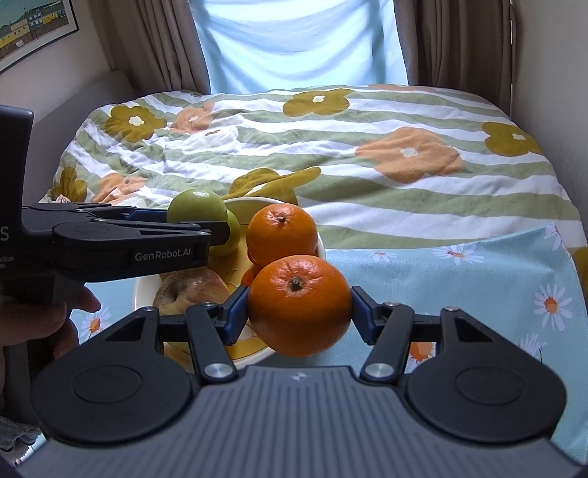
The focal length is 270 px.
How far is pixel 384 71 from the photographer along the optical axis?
48.52 inches

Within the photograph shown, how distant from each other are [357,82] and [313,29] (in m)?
0.37

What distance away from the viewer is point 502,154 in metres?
0.59

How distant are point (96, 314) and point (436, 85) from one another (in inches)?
57.70

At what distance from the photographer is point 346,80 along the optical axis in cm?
130.5

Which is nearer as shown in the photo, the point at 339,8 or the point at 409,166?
the point at 409,166

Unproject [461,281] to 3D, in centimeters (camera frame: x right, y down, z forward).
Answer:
(15.6, 5.3, 22.3)

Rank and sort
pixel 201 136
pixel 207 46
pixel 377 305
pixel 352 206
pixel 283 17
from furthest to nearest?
pixel 207 46
pixel 283 17
pixel 201 136
pixel 352 206
pixel 377 305

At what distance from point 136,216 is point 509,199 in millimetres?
659

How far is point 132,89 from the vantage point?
1353 mm

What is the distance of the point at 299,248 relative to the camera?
217mm

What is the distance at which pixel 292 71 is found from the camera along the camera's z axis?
52.50 inches

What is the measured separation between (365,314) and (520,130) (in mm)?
1008

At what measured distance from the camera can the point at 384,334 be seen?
0.07 meters

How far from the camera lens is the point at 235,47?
50.82 inches

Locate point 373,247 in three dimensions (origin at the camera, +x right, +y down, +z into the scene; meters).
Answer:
(0.142, 0.040, 0.496)

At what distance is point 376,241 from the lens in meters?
0.50

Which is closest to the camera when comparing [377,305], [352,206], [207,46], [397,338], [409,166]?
[397,338]

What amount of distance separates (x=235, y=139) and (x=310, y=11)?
85.4cm

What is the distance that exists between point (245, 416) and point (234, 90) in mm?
1725

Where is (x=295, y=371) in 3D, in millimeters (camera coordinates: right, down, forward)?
(0, 34, 58)

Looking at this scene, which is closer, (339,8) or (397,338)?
(397,338)

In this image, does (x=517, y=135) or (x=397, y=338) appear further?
(x=517, y=135)
